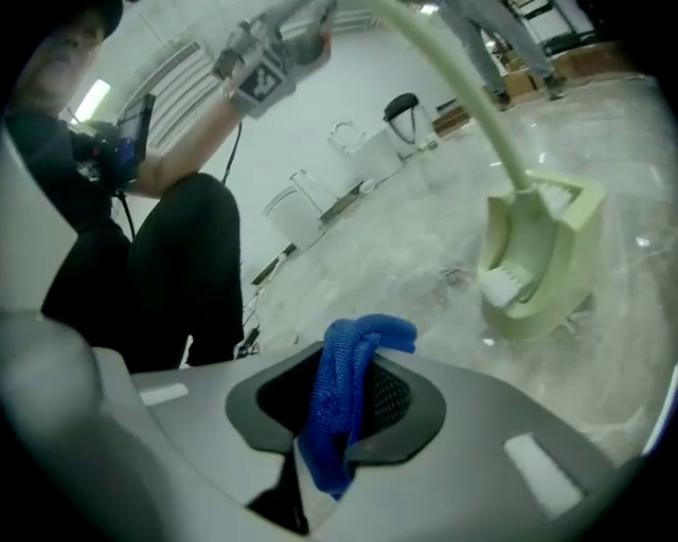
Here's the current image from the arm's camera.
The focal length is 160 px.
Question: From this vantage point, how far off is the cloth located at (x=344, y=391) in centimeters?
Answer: 7.4 cm

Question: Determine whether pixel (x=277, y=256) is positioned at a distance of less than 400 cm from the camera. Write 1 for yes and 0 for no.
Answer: 1

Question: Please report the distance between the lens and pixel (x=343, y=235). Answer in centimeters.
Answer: 82.8 cm

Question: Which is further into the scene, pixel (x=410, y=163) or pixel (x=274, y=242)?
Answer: pixel (x=274, y=242)

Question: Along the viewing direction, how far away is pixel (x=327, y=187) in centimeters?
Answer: 195.3 cm

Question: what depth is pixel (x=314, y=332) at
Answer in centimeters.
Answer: 34.3 cm

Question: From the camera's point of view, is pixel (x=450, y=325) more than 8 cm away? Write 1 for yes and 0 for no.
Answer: 1

